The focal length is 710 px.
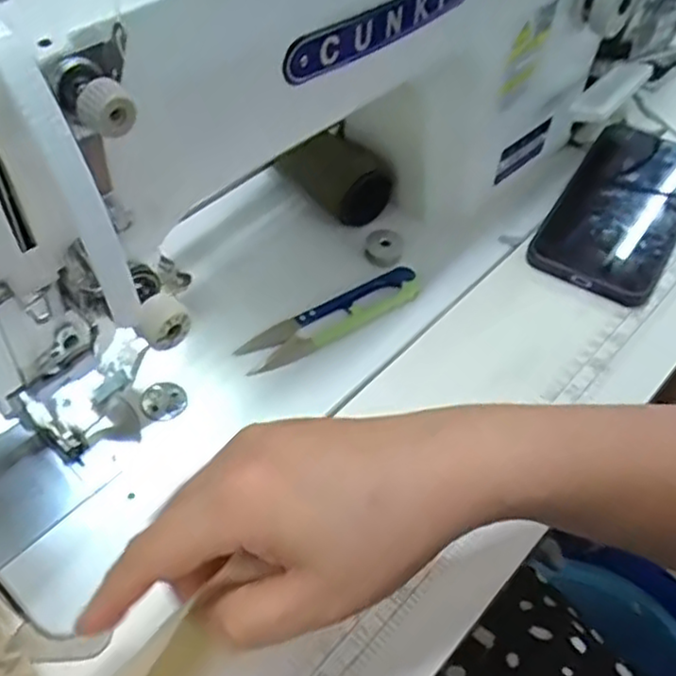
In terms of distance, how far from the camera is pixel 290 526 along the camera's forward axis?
23.6 cm

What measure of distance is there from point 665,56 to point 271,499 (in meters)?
0.524

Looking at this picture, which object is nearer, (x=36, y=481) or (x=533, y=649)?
(x=36, y=481)

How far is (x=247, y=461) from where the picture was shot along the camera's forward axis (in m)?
0.248

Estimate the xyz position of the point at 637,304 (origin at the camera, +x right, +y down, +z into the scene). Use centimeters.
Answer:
(18.3, -2.0, 43.5)

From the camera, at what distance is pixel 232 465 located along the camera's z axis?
0.819 ft

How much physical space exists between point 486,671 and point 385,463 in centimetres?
28.4

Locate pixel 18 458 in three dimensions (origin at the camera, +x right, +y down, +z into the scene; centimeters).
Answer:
(-16.3, 6.1, 36.3)

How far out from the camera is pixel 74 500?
352 millimetres

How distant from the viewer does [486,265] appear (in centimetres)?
46.1

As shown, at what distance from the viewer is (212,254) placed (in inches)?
18.75

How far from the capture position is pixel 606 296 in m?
0.435

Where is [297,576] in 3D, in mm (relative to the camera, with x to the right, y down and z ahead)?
(-13, 80, 239)

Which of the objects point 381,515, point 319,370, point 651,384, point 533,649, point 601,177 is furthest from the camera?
point 651,384

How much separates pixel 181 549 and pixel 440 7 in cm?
25.2

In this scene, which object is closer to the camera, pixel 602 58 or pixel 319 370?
pixel 319 370

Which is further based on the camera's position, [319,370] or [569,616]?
[569,616]

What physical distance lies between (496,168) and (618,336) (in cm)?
13.3

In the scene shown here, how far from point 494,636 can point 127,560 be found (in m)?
0.296

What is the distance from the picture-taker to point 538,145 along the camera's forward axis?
49.5 cm

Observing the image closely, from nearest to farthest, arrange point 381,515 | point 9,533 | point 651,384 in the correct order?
1. point 381,515
2. point 9,533
3. point 651,384

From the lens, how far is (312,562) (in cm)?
23.6

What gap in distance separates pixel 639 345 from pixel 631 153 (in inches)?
6.44
